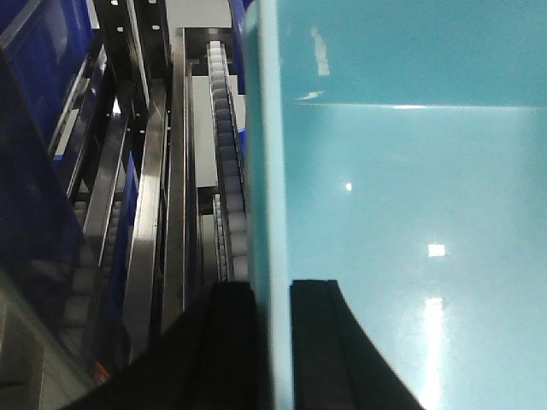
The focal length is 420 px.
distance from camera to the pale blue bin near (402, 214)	207 mm
